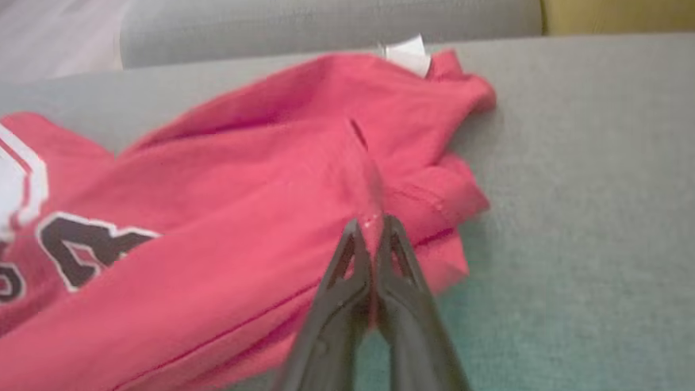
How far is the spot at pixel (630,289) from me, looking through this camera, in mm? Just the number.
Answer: 146
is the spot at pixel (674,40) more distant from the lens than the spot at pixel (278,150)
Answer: yes
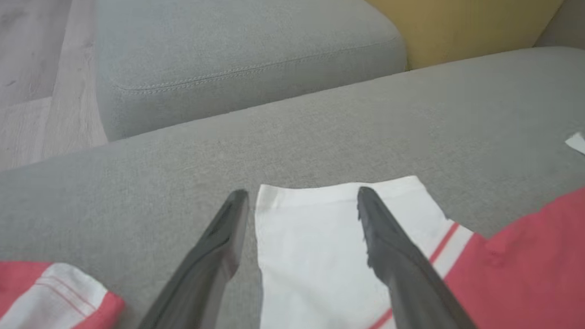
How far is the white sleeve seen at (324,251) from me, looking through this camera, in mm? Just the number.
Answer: 183
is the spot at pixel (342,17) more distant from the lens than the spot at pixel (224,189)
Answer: yes
